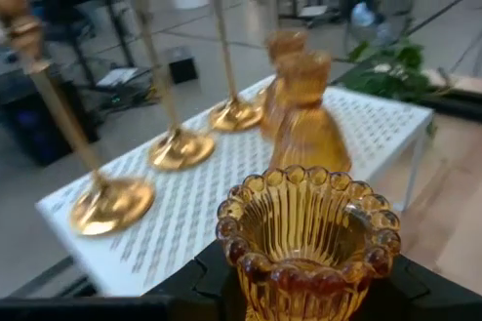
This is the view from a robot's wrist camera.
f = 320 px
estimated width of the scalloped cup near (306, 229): 4 centimeters
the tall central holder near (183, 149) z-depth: 30 centimeters
